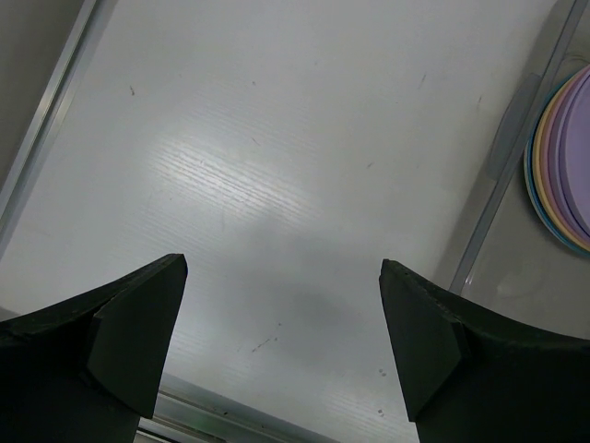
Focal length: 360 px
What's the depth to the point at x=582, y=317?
15.1 inches
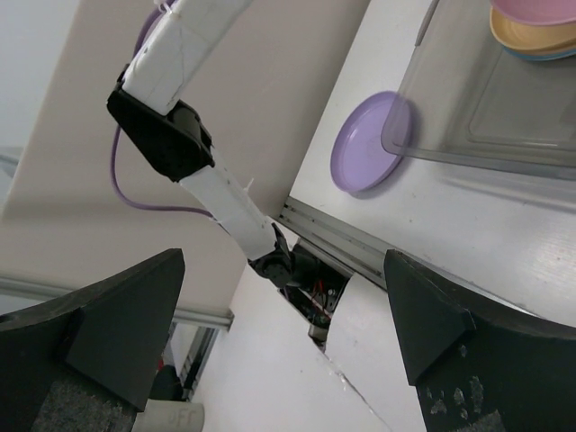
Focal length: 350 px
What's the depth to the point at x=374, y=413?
18.8 inches
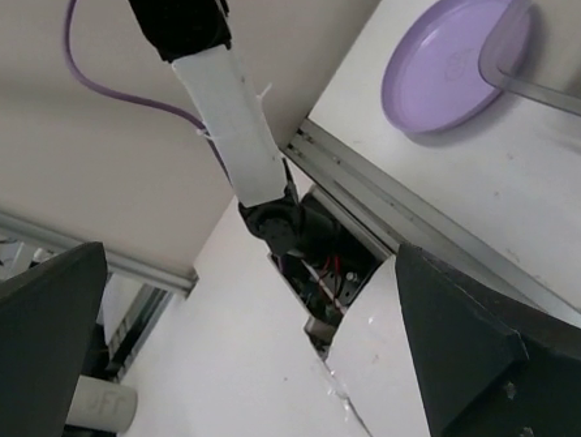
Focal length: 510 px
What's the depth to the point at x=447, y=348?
4.3 inches
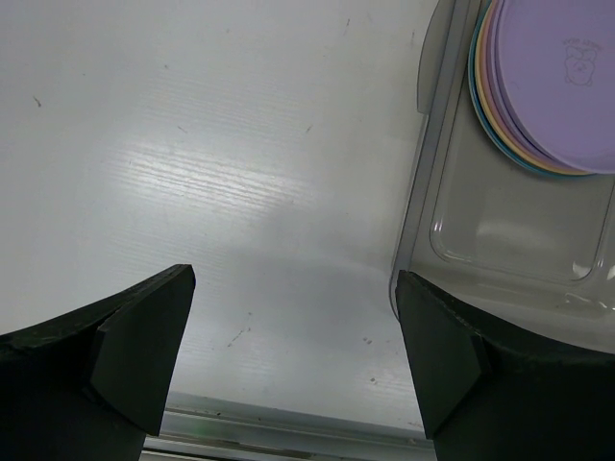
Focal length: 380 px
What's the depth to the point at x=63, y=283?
13.5 inches
